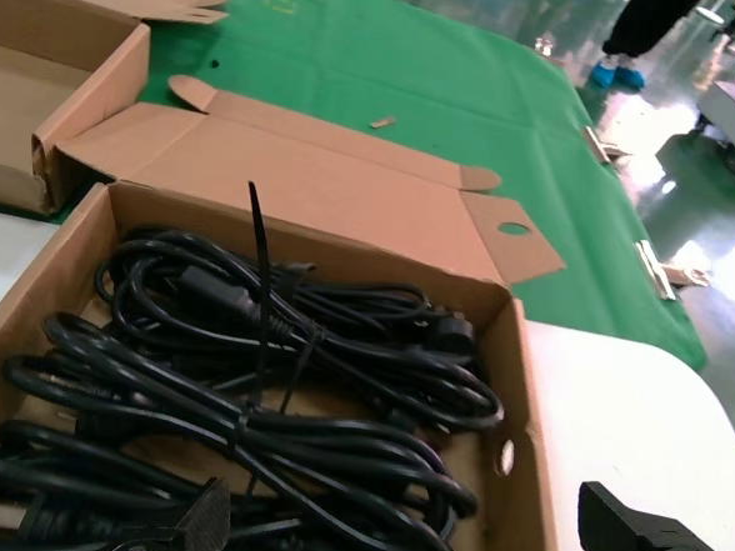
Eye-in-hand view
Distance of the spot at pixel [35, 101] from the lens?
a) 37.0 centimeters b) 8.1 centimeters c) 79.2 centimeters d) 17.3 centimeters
a
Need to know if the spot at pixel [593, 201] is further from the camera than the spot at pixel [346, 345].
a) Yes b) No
a
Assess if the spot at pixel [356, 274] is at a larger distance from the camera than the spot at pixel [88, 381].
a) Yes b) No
a
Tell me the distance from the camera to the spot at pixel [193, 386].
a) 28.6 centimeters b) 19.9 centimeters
b
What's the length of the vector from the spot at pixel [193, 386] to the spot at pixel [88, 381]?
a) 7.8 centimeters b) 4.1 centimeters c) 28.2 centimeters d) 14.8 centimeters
b
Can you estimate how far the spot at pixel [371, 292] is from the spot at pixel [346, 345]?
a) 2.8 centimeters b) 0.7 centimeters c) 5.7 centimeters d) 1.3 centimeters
c
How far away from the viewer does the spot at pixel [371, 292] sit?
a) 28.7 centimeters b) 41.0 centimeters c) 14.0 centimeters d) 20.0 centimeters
a
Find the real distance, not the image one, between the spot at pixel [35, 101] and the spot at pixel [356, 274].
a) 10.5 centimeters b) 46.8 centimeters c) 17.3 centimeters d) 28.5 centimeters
d
